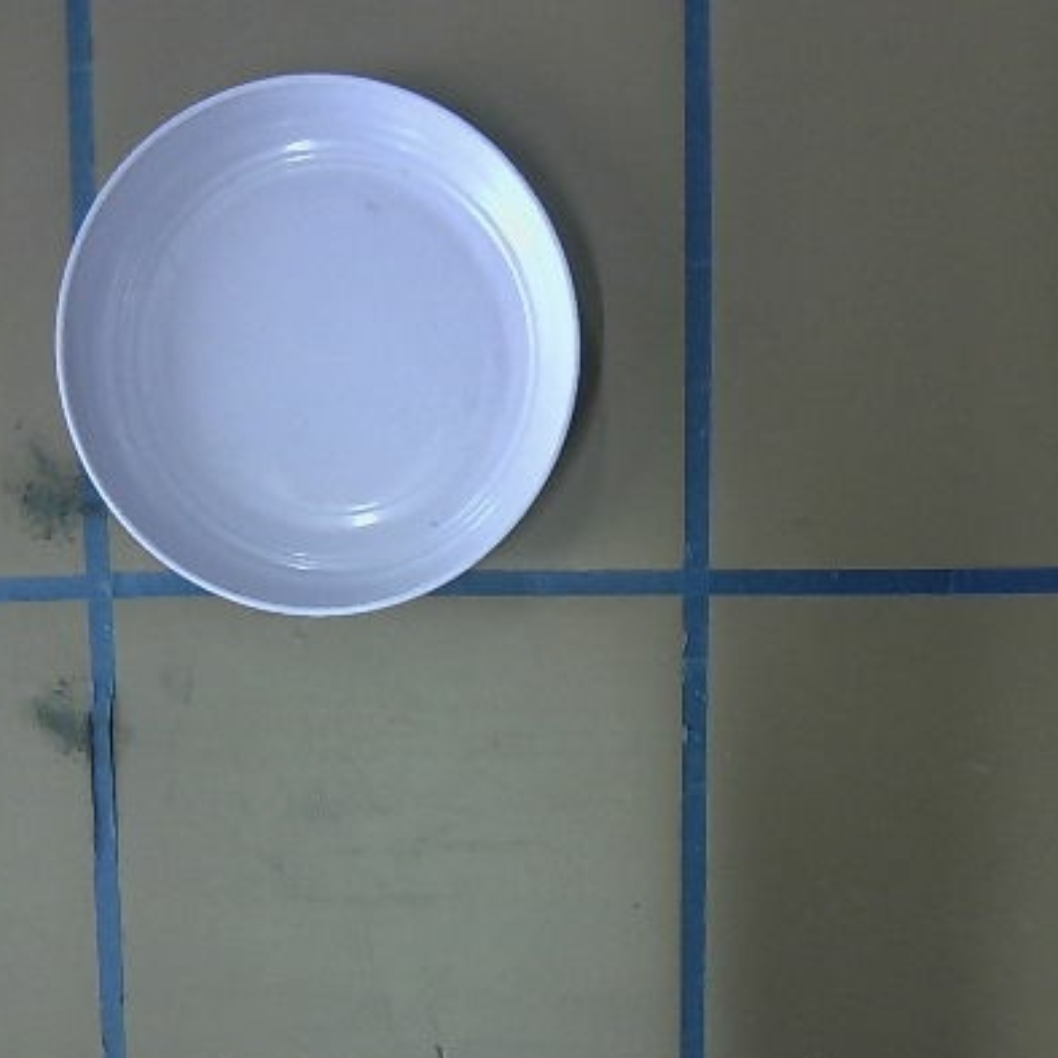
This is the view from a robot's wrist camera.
Exceeds 90 mm in width: the lavender plate seen at (320,339)?
=> Yep.
depth from camera for the lavender plate seen at (320,339)
Tell me briefly.
=> 487 mm or so.
